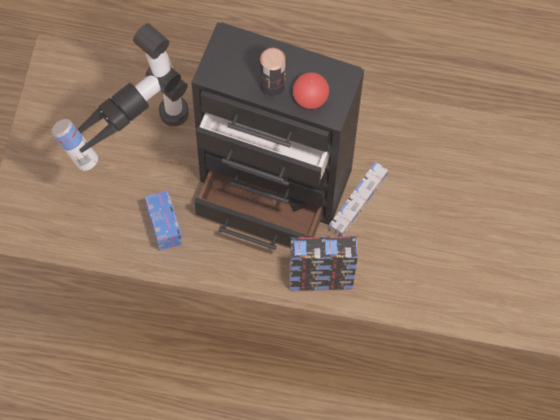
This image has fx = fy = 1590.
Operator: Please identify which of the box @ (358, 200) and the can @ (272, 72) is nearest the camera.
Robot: The can.
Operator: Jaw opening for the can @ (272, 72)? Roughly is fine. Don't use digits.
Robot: Five centimetres.
